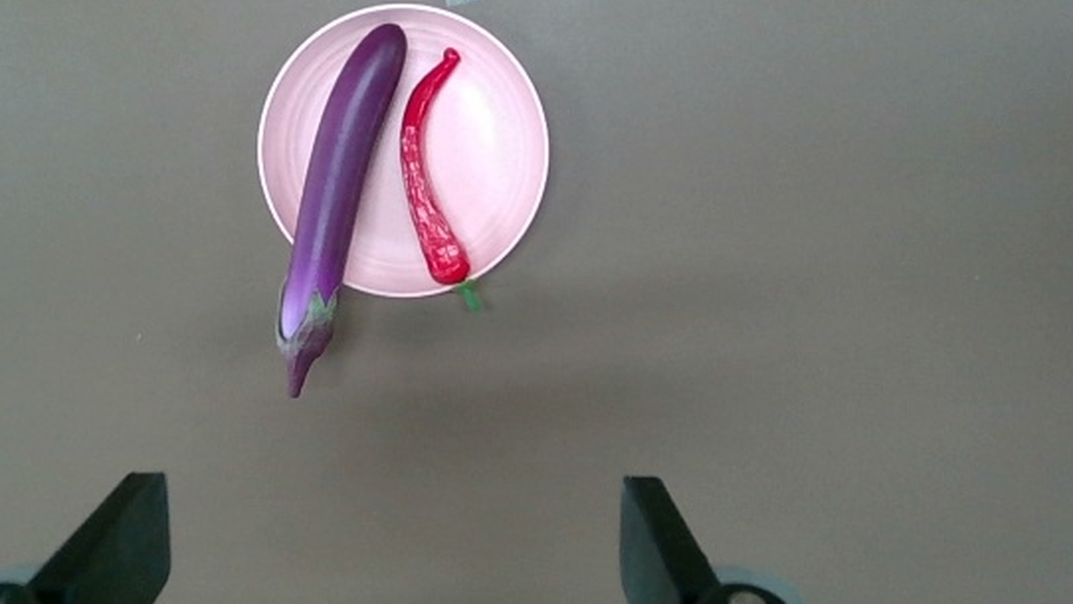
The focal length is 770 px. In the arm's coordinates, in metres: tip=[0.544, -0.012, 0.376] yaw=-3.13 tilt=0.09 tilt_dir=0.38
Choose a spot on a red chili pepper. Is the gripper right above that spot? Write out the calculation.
Red chili pepper: pixel (442, 248)
Where the gripper would land: (475, 228)
Offset right in the picture: about -0.021 m
Offset up in the picture: about -0.010 m
Picture right, in the arm's axes = (cos(yaw), sin(yaw)) = (cos(-3.13), sin(-3.13)) = (-1.000, -0.012)
Picture up, in the arm's axes = (-sin(yaw), cos(yaw)) = (0.012, -1.000)
Move = offset right * picture right + offset up * picture up = -0.021 * (-1.000, -0.012) + (-0.010) * (0.012, -1.000) = (0.021, 0.010) m
Target = tip + move = (0.544, -0.012) + (0.021, 0.010) = (0.565, -0.002) m
Distance to move = sqrt(0.021^2 + 0.010^2) = 0.023 m
Lined up (within 0.02 m)? 0.023 >= 0.02, so no
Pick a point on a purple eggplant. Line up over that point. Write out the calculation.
Purple eggplant: pixel (353, 115)
Where the gripper would land: (475, 228)
Offset right in the picture: about -0.078 m
Offset up in the picture: about 0.079 m
Picture right, in the arm's axes = (cos(yaw), sin(yaw)) = (cos(-3.13), sin(-3.13)) = (-1.000, -0.012)
Picture up, in the arm's axes = (-sin(yaw), cos(yaw)) = (0.012, -1.000)
Move = offset right * picture right + offset up * picture up = -0.078 * (-1.000, -0.012) + 0.079 * (0.012, -1.000) = (0.079, -0.078) m
Target = tip + move = (0.544, -0.012) + (0.079, -0.078) = (0.623, -0.090) m
Distance to move = sqrt(0.079^2 + (-0.078)^2) = 0.111 m
Lined up to begin with (within 0.02 m)? 0.111 >= 0.02, so no
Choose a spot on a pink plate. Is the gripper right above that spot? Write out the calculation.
Pink plate: pixel (486, 123)
Where the gripper would land: (475, 228)
Offset right in the picture: about 0.008 m
Offset up in the picture: about 0.072 m
Picture right, in the arm's axes = (cos(yaw), sin(yaw)) = (cos(-3.13), sin(-3.13)) = (-1.000, -0.012)
Picture up, in the arm's axes = (-sin(yaw), cos(yaw)) = (0.012, -1.000)
Move = offset right * picture right + offset up * picture up = 0.008 * (-1.000, -0.012) + 0.072 * (0.012, -1.000) = (-0.007, -0.072) m
Target = tip + move = (0.544, -0.012) + (-0.007, -0.072) = (0.537, -0.084) m
Distance to move = sqrt((-0.007)^2 + (-0.072)^2) = 0.072 m
Lined up (within 0.02 m)? 0.072 >= 0.02, so no
